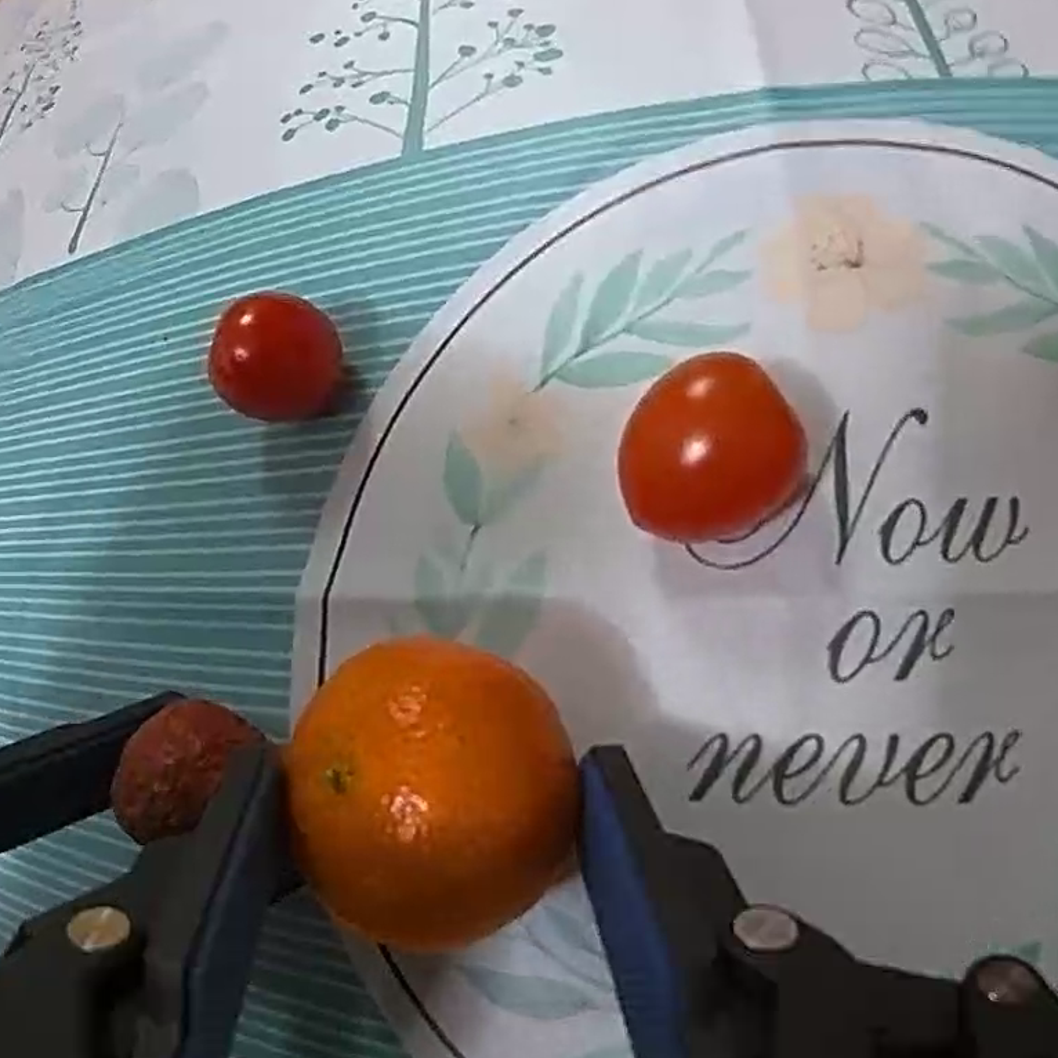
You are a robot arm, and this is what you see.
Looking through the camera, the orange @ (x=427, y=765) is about 105 mm away.
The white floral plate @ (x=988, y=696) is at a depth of 104 mm.
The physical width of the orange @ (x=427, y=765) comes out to 39 mm.
